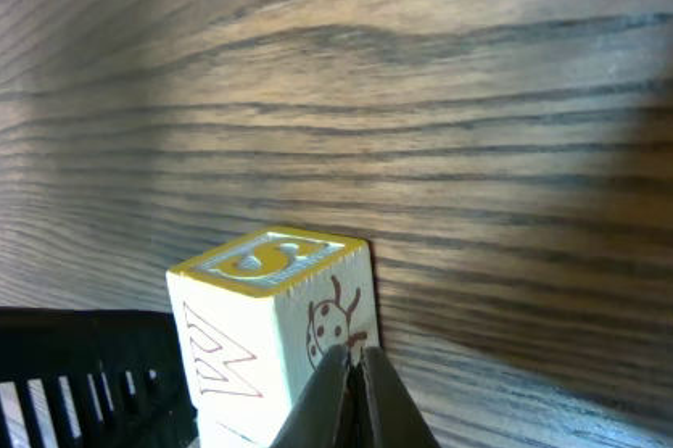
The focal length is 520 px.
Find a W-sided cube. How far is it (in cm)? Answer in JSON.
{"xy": [272, 297], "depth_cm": 8.7}
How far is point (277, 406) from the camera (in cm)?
9.0
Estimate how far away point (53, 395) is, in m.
0.10
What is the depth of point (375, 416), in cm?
6.7
